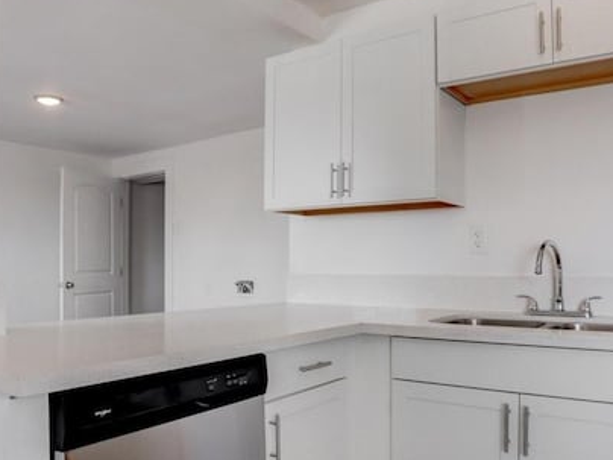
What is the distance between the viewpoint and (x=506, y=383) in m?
1.56

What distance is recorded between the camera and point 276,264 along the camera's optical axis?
4.36m

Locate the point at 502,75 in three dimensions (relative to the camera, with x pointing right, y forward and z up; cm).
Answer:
(70, 193, 55)

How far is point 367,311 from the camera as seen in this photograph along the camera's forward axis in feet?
7.12

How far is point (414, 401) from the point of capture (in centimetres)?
174

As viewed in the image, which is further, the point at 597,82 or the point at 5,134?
the point at 5,134

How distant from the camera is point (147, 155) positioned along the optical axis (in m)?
5.38

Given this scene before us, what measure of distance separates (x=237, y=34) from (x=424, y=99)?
985 millimetres

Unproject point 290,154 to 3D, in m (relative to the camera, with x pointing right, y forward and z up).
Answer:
(-0.07, 2.47, 0.33)

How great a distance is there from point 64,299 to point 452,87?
3.92 m

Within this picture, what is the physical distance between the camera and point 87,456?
108 cm

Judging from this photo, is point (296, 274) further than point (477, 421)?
Yes

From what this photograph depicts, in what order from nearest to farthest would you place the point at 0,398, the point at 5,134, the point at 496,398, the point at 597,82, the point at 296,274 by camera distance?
1. the point at 0,398
2. the point at 496,398
3. the point at 597,82
4. the point at 296,274
5. the point at 5,134

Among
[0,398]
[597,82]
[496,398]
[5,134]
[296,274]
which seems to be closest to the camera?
[0,398]

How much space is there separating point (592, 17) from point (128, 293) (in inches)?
201

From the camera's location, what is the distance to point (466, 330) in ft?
5.27

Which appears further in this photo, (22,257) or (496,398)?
(22,257)

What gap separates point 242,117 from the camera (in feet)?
13.7

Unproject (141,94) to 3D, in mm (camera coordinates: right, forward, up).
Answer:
(-1028, 3615, 847)

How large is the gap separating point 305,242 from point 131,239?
12.8 ft

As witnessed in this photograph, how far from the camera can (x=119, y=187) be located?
17.8ft

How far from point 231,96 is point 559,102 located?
215 centimetres

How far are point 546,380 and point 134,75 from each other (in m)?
2.74
